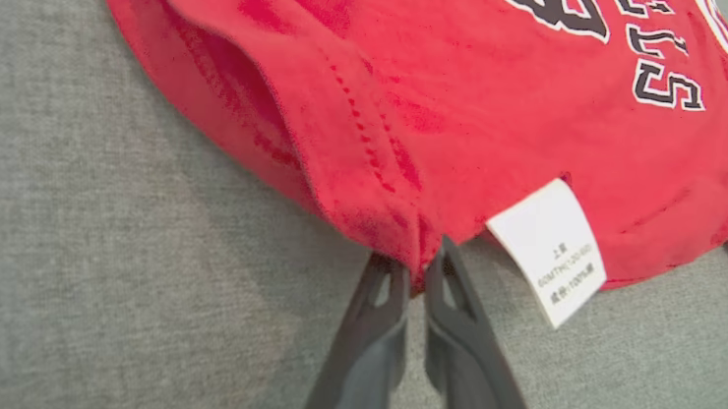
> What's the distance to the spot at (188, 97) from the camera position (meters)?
0.116 meters
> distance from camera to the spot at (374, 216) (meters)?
0.096 meters
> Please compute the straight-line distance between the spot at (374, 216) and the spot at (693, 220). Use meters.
0.156 meters
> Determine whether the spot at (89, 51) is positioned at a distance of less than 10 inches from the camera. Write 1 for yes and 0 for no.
1
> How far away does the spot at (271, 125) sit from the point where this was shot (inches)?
4.4 inches
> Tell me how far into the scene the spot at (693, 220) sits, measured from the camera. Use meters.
0.183 meters
